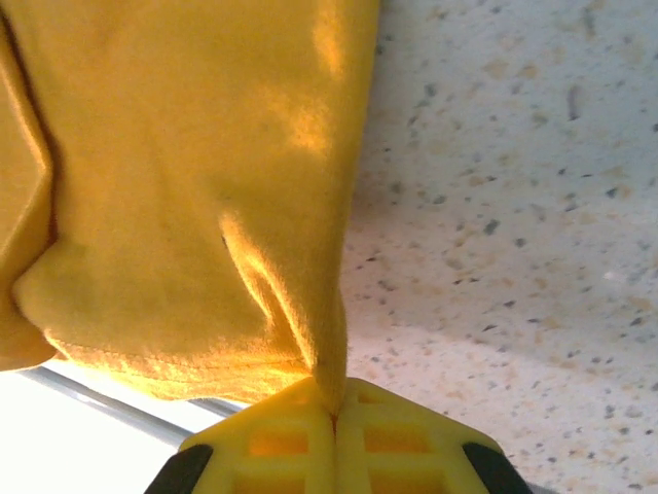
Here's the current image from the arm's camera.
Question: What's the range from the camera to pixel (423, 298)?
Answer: About 4.2 inches.

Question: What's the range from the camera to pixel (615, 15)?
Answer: About 2.7 inches.

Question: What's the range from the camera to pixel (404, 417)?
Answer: About 2.8 inches.

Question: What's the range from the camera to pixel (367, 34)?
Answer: About 3.2 inches.

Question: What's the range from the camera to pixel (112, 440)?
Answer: About 8.5 inches.

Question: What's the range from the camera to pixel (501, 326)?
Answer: About 4.0 inches.

